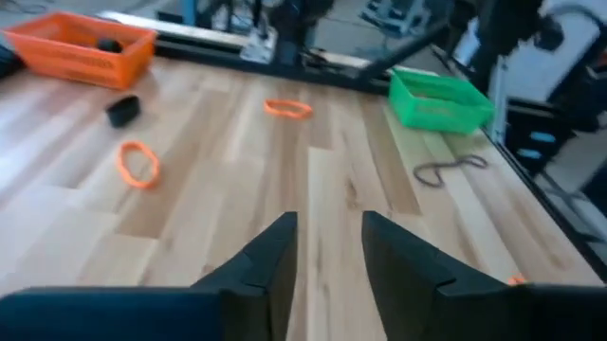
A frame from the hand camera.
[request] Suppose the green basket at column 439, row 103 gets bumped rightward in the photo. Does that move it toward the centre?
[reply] No.
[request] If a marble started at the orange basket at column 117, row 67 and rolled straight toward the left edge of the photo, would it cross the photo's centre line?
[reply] No.
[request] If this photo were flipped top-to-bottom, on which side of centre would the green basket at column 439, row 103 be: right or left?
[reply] Right.
